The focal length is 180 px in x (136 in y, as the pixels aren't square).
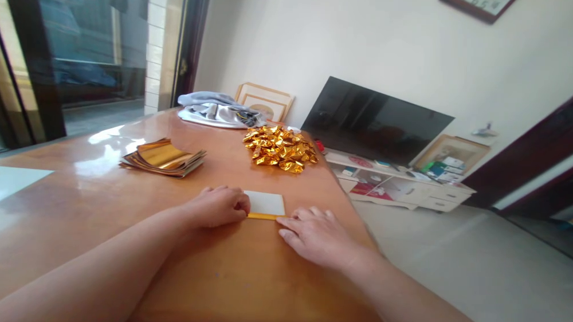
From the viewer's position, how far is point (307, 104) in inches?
93.66

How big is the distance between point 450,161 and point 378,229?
4.239ft

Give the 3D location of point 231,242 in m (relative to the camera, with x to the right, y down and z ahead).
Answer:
(-0.100, 0.194, 0.348)

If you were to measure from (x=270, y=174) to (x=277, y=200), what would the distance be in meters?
0.170

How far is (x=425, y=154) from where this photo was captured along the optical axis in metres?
2.096

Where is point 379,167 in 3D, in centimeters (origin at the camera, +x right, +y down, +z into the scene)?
(90.5, 8.0, 179.3)

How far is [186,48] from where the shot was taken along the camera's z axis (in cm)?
108.3

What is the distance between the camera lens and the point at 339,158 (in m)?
1.692

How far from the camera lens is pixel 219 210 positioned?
308mm

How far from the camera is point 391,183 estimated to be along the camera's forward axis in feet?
6.308

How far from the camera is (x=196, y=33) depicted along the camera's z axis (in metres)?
1.057

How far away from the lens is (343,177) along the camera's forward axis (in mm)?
1645

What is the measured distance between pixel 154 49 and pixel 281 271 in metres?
1.654

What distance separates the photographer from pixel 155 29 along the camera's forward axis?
3.314 ft

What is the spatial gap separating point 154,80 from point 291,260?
5.390 ft

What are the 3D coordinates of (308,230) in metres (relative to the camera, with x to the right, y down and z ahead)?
(0.037, 0.154, 0.325)

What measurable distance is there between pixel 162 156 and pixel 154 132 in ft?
4.596
